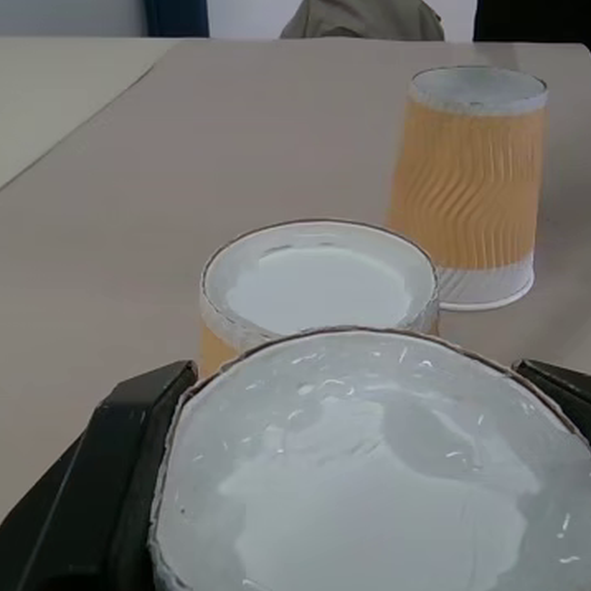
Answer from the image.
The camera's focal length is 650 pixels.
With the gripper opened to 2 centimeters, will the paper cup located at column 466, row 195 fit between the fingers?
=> no
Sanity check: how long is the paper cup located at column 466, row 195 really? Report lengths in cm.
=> 9.7 centimeters
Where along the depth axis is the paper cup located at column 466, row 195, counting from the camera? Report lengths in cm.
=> 24.8 centimeters
